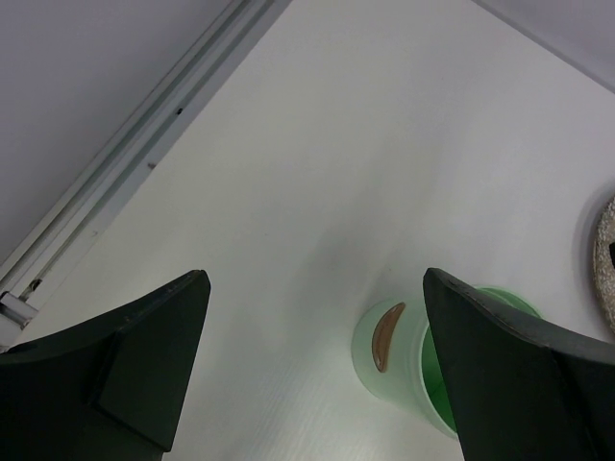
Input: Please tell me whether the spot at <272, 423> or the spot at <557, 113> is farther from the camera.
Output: the spot at <557, 113>
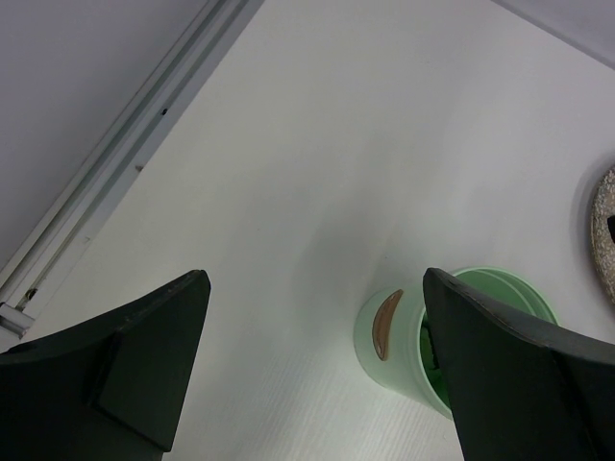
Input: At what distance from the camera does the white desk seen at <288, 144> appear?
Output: around 41.7 cm
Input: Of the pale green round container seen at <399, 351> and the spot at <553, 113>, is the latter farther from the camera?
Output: yes
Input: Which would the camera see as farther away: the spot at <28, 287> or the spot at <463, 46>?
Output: the spot at <463, 46>
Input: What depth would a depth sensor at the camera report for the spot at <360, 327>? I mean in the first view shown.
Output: around 36.5 cm
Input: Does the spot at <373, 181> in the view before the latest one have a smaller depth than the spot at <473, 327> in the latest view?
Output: no
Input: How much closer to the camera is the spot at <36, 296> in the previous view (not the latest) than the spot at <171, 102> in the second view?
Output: 7.1 cm
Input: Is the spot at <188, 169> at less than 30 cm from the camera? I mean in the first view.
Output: no
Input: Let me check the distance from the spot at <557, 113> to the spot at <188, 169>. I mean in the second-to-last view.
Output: around 47.7 cm
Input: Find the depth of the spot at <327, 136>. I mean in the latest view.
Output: around 42.6 cm
